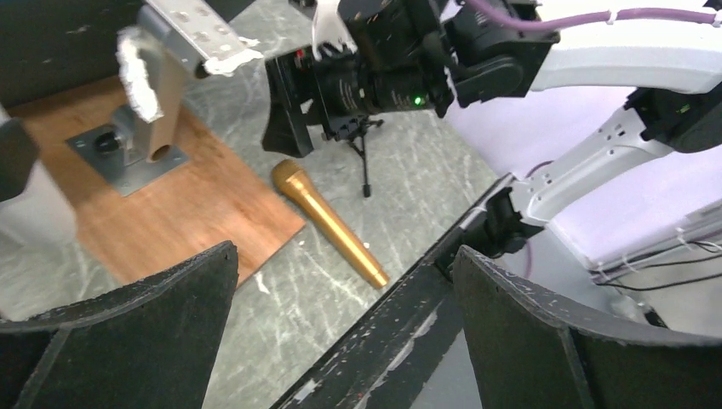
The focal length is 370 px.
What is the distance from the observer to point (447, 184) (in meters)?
0.751

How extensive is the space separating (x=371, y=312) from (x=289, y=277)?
13.3 centimetres

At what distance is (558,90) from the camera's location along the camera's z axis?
73.2cm

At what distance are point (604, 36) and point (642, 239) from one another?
631 millimetres

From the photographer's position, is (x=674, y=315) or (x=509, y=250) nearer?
(x=509, y=250)

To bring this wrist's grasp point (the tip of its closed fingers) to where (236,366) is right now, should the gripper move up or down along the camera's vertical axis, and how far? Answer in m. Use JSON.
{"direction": "down", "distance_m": 0.163}

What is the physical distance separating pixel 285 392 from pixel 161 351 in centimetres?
37.7

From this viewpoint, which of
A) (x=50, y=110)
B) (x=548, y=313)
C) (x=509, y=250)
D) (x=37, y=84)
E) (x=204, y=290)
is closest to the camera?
(x=548, y=313)

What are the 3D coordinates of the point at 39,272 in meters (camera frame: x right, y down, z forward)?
(-0.330, 0.067, 0.374)

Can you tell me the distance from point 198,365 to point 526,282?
102mm

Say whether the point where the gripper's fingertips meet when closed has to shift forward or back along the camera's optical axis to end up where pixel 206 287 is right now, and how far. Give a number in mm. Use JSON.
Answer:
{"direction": "back", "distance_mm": 31}

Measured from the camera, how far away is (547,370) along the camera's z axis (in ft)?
0.246

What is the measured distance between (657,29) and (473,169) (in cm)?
52.0

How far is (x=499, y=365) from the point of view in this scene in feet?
0.329

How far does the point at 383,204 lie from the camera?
64.2cm

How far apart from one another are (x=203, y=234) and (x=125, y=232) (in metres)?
0.083

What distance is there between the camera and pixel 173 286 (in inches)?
3.84

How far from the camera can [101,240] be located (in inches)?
15.86

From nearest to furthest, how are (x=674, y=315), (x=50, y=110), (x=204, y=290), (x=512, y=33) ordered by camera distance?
(x=204, y=290) < (x=512, y=33) < (x=50, y=110) < (x=674, y=315)

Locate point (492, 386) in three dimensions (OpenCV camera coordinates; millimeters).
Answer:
(38, 52, 105)

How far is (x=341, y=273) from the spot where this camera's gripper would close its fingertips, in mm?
395

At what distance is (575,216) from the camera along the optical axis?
82.8 cm

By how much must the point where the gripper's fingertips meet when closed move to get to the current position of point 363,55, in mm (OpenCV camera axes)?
(9, -144, 158)

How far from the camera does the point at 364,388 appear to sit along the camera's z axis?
0.463 metres

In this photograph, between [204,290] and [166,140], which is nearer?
[204,290]

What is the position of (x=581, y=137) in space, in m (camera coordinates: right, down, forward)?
(0.452, -0.142, 0.747)

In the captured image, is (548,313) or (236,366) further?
(236,366)
